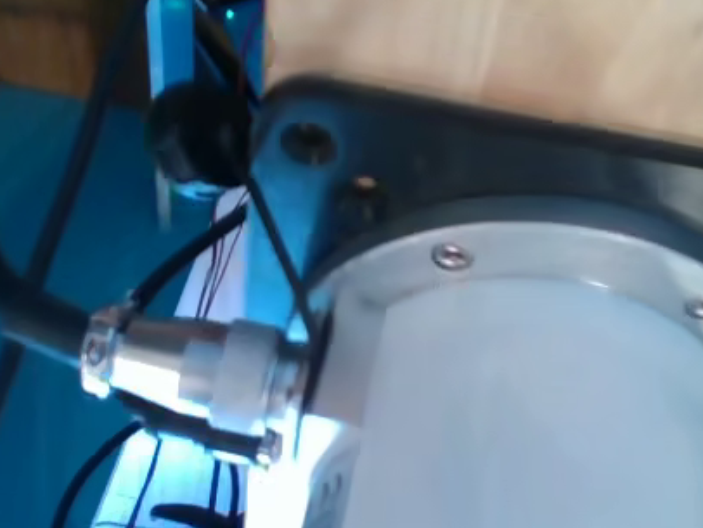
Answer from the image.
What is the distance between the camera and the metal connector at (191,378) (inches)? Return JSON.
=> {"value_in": 9.0}
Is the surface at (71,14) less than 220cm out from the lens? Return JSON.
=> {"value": true}
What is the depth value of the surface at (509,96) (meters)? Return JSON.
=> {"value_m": 0.207}
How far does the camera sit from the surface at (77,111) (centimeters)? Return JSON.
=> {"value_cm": 137.2}
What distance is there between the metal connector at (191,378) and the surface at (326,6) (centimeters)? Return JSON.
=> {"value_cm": 8.4}
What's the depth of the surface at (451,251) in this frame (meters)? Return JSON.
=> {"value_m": 0.223}
